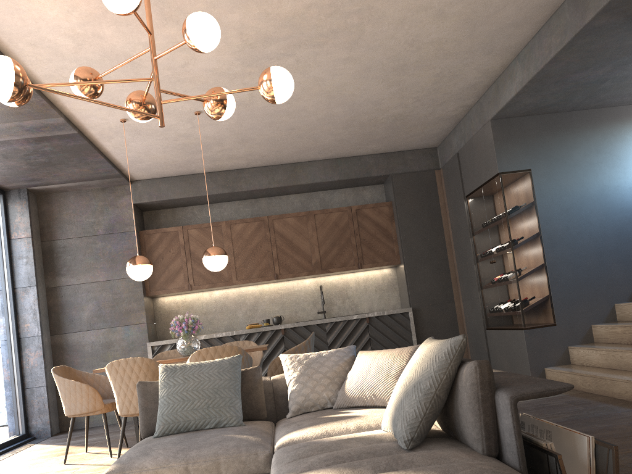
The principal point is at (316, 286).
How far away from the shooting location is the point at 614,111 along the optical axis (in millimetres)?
5741

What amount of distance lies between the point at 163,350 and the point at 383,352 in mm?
4243

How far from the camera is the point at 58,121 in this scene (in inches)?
193

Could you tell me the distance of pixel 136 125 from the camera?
5.33 meters

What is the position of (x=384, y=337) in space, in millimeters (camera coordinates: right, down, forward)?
(886, 656, 7019)

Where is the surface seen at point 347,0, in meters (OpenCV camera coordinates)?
(0.22, -1.95, 3.71)

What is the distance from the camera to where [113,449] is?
509 cm

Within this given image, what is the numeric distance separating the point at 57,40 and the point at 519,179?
14.3ft

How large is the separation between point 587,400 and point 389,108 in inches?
135

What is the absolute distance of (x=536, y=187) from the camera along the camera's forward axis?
562cm

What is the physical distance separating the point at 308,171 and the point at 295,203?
604 millimetres

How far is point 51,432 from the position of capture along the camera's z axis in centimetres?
645

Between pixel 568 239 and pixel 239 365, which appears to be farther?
pixel 568 239

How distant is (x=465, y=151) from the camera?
641 cm

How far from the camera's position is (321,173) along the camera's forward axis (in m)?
7.23

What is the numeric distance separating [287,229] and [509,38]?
363 centimetres

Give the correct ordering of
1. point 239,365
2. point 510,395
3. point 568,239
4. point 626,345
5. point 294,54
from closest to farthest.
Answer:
point 510,395, point 239,365, point 294,54, point 626,345, point 568,239

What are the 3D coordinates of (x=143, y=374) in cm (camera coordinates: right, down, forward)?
(-132, 67, 417)

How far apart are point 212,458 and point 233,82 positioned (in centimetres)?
331

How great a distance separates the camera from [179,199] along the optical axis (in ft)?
23.5

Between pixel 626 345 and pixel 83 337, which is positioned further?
pixel 83 337

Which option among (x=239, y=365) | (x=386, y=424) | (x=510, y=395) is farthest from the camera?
(x=239, y=365)

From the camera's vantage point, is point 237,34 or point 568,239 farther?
point 568,239
